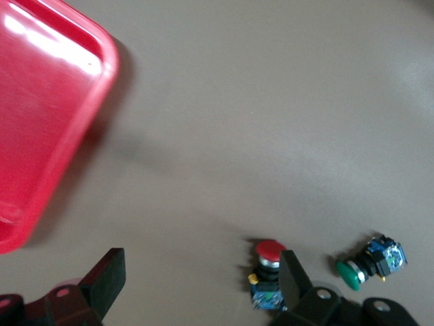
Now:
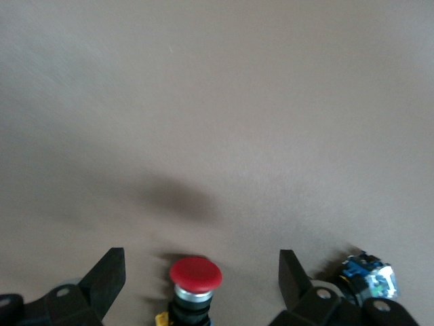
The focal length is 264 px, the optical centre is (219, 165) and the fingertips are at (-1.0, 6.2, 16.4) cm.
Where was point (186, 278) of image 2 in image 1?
[265, 253]
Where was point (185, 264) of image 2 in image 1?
[263, 245]
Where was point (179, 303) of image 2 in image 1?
[262, 268]
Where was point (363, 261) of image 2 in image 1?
[382, 241]
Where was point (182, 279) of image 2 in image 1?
[264, 254]
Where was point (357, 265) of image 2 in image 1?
[377, 244]
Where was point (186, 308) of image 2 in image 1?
[267, 270]
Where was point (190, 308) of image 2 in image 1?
[270, 271]
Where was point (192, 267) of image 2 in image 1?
[268, 247]
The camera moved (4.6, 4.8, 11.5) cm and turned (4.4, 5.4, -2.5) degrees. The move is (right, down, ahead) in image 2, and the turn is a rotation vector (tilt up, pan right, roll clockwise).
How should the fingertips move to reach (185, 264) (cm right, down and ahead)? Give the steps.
Same point in image 1: (263, 245)
Lens distortion: small
With the camera's turn undone = (263, 245) rotated by (-4.4, -5.4, 2.5) degrees = (235, 268)
Parallax in x = 235 - 185 = 50 px
Pixels from centre = 235 - 219 = 16 px
Depth = (focal length * move right - pixels from centre * move ahead) / parallax = (264 * 4.6 - 16 * 11.5) / 50 = (1214.4 - 184) / 50 = 1030.4 / 50 = 20.6 cm
Right of the camera = (x - centre x) * depth / focal length = (185 - 219) * 20.6 / 264 = -2.7 cm
Down from the camera = (y - centre y) * depth / focal length = (264 - 165) * 20.6 / 264 = 7.7 cm
From the fingertips = (right, down, depth) - fingertips = (-2.7, 7.7, 20.6) - (-1.0, 6.2, 16.4) = (-1.7, 1.5, 4.2) cm
If I closed now, would that point be between the fingertips? no
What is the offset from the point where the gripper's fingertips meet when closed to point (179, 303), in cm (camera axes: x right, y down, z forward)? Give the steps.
Same point in image 1: (262, 268)
Lens distortion: small
With the camera's turn undone = (262, 268) rotated by (-4.4, -5.4, 2.5) degrees = (233, 292)
Parallax in x = 233 - 179 = 54 px
Pixels from centre = 233 - 219 = 14 px
Depth = (focal length * move right - pixels from centre * move ahead) / parallax = (264 * 4.6 - 14 * 11.5) / 54 = (1214.4 - 161) / 54 = 1053.4 / 54 = 19.5 cm
Right of the camera = (x - centre x) * depth / focal length = (179 - 219) * 19.5 / 264 = -3.0 cm
Down from the camera = (y - centre y) * depth / focal length = (303 - 165) * 19.5 / 264 = 10.2 cm
From the fingertips = (right, down, depth) - fingertips = (-3.0, 10.2, 19.5) - (-1.0, 6.2, 16.4) = (-2.0, 4.0, 3.1) cm
If I closed now, would that point be between the fingertips? no
